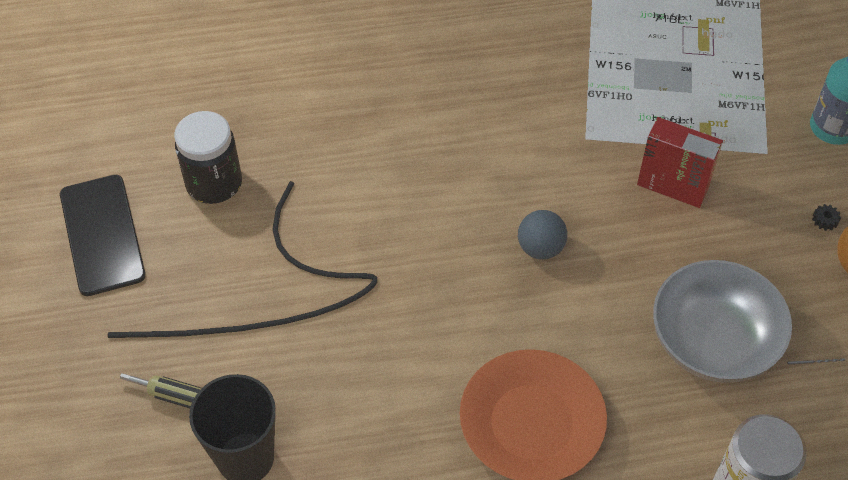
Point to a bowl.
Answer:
(722,321)

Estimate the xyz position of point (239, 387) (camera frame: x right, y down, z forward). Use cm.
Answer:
(-17.6, 14.1, 123.8)

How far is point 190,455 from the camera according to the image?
50.88 inches

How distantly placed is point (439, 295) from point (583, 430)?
217 millimetres

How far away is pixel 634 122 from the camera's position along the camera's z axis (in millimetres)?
1524

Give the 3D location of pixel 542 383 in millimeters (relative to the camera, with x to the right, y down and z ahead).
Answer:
(122, 147, 1329)

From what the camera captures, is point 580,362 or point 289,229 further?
point 289,229

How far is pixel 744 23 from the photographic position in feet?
5.280

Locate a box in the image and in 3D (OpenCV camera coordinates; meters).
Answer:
(679,162), at (0.278, -0.084, 1.408)

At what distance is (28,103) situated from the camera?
5.063ft

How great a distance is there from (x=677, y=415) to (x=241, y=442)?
1.446ft

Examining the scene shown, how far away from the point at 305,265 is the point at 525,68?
381 mm

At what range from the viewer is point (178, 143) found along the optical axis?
139.0cm

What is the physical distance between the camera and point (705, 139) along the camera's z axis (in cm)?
139.5

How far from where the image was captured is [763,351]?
1340 mm

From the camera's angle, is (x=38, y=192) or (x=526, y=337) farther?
(x=38, y=192)

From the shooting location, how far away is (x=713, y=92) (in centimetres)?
154.8

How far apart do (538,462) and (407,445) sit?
132mm

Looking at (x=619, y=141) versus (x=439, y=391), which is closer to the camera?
(x=439, y=391)
